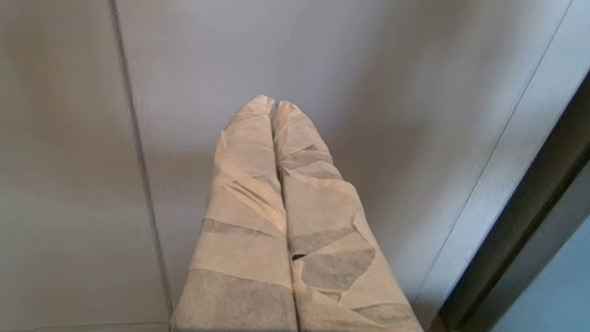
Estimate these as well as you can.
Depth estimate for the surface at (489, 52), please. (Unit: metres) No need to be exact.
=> 0.55 m
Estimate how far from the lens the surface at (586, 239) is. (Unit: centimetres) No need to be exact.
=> 71 cm
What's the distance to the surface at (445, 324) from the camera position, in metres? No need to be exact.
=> 1.07 m
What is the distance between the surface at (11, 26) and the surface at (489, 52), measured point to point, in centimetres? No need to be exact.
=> 48 cm
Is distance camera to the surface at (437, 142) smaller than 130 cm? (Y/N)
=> Y
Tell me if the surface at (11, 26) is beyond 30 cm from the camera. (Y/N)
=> Y
